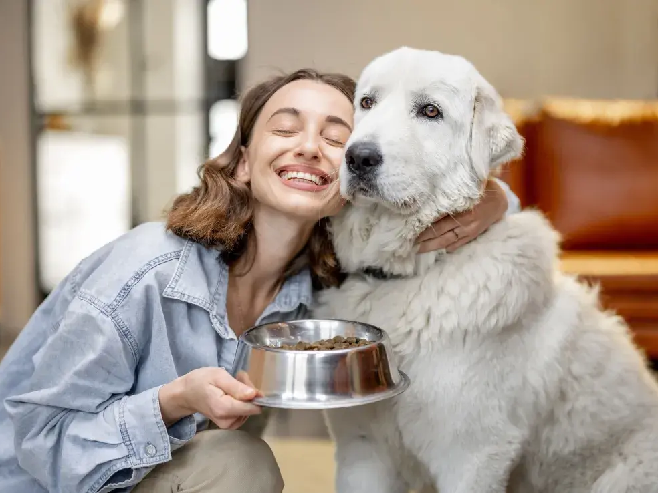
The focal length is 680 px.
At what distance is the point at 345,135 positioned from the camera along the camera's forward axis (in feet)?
5.33

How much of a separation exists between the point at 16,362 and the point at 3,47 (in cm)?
495

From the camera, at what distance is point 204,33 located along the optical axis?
5698 mm

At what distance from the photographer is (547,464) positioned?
1.58 meters

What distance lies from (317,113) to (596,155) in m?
2.58

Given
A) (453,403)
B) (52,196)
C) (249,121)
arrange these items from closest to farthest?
1. (453,403)
2. (249,121)
3. (52,196)

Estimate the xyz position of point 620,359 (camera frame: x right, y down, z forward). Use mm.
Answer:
(688, 267, 1614)

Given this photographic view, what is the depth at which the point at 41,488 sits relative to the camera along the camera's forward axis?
5.09 ft

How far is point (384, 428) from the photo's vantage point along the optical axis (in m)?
1.51

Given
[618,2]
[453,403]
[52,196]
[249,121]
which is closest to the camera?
[453,403]

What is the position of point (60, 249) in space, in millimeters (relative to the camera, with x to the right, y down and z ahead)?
(-2371, 27, 5899)

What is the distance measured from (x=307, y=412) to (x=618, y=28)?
3.46 m

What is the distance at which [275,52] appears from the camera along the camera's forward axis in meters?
5.22

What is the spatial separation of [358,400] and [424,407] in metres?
0.30

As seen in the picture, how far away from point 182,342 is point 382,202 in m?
0.55

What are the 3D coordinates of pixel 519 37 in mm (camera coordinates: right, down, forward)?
(1365, -1501, 4893)

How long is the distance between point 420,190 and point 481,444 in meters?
0.55

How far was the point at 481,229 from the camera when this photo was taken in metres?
1.56

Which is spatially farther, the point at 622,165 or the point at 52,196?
the point at 52,196

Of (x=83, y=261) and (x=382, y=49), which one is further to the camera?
(x=382, y=49)

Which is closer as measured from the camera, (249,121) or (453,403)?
(453,403)

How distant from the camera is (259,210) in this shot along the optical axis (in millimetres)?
1693

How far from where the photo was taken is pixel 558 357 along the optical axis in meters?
1.51
